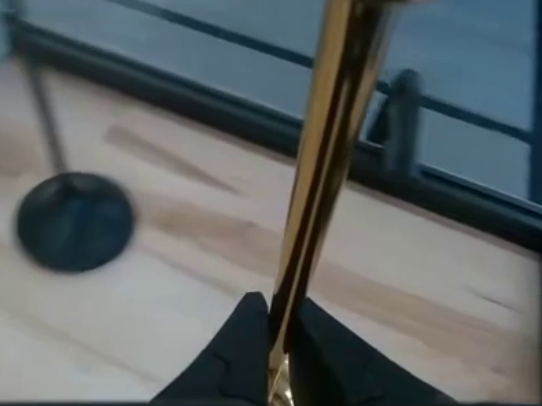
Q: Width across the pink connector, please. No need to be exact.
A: no pink connector visible
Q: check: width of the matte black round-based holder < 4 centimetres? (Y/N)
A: N
